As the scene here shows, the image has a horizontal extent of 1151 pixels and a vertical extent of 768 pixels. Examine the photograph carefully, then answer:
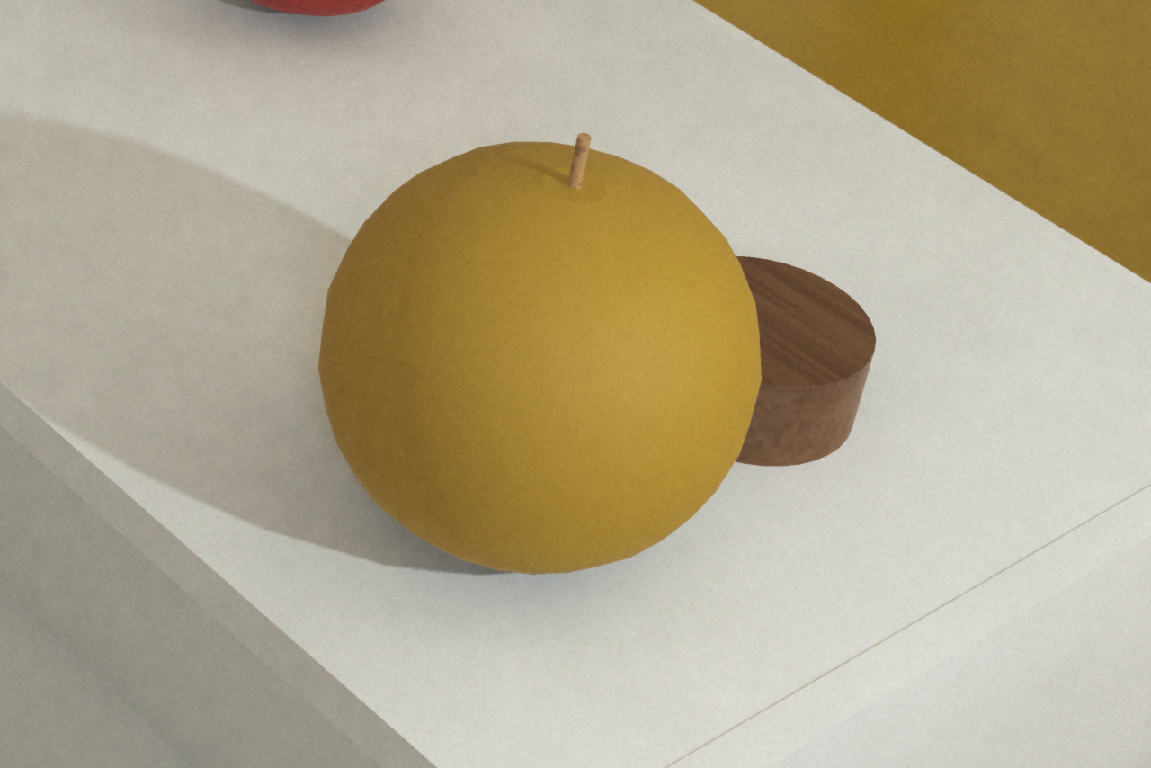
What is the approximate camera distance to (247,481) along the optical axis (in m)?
0.52

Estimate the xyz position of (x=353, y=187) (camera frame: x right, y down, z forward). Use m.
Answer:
(-0.050, -0.045, 0.614)

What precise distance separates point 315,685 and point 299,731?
0.506 ft

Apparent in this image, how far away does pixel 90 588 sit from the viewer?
687mm

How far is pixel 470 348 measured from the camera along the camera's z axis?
467 mm

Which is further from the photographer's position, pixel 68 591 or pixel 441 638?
pixel 68 591

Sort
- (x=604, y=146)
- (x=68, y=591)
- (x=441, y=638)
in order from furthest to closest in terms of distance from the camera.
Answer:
(x=68, y=591), (x=604, y=146), (x=441, y=638)

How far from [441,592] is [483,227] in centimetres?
7.4

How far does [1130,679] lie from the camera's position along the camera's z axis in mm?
596

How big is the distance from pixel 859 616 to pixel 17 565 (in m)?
0.28

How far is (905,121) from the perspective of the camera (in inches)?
106.93

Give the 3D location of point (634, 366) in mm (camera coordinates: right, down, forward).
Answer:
(10, -3, 468)

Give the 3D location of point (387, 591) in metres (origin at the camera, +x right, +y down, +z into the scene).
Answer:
(-0.035, 0.038, 0.503)

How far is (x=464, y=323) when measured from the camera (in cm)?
46.7

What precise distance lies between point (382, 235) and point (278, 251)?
107mm

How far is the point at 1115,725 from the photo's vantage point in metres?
0.60

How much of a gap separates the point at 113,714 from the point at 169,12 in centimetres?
17.8

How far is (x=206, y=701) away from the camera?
664 millimetres

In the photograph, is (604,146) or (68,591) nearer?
(604,146)

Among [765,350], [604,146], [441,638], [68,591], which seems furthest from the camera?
[68,591]

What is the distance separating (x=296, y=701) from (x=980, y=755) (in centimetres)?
16.8

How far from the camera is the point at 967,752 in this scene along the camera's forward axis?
21.57 inches
